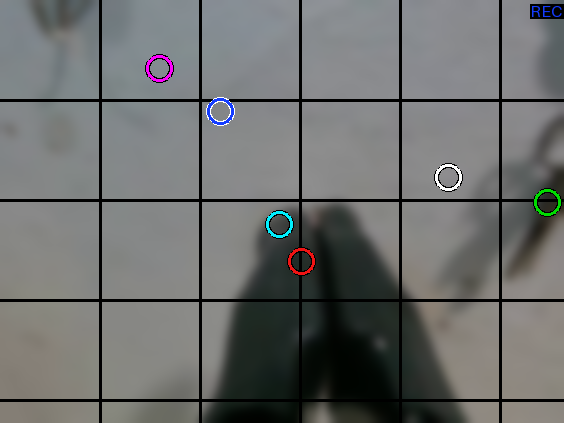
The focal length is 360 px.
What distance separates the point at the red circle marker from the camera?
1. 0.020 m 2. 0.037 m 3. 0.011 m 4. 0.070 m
4.
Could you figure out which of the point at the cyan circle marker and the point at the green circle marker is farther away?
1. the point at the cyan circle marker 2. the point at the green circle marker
2.
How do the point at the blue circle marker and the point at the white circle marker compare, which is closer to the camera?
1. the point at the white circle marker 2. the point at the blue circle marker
1.
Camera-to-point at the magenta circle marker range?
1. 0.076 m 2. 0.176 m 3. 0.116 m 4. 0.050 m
2.
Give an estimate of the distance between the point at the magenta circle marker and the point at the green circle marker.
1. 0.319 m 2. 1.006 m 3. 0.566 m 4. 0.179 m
4.
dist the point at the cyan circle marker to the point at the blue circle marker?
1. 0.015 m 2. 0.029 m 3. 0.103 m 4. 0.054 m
3.
